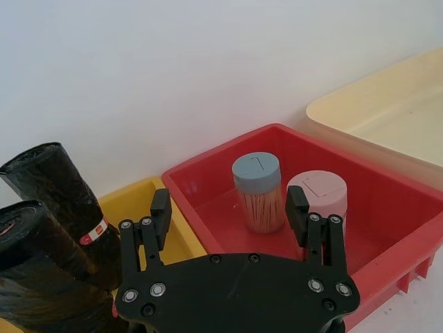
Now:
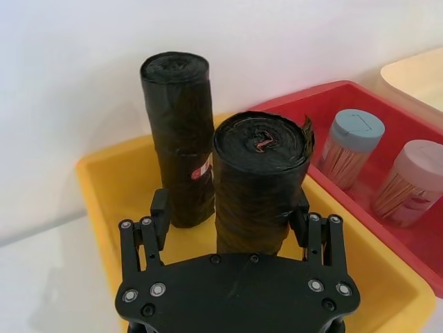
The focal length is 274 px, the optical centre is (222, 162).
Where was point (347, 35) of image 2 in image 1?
[257, 85]
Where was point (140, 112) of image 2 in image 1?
hidden
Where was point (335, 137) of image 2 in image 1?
[236, 183]
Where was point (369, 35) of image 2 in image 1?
[285, 77]
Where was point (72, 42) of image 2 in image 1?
out of view
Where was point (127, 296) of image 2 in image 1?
on the gripper
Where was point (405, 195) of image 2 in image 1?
hidden
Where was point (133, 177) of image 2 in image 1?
hidden
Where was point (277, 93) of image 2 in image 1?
[202, 150]
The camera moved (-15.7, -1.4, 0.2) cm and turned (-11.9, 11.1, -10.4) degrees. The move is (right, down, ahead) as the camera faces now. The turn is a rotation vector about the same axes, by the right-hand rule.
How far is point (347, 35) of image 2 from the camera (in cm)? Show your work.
Same point in image 1: (257, 85)
Lens distortion: small
With the camera's turn undone = (257, 85) rotated by (11.9, -11.1, 10.4) degrees = (224, 24)
Parallax in x = 224 - 347 = -123 px
Pixels from centre = 224 - 222 = 2 px
Depth = (focal length · move right - pixels from centre · move ahead) / parallax = (274 · (-15.7) - 2 · 0.2) / (-123) = (-4301.8 - 0.4) / (-123) = -4302.2 / (-123) = 35.0 cm
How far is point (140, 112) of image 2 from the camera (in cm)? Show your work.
Same point in image 1: hidden, so can't triangulate
Estimated depth ≈ 25.4 cm
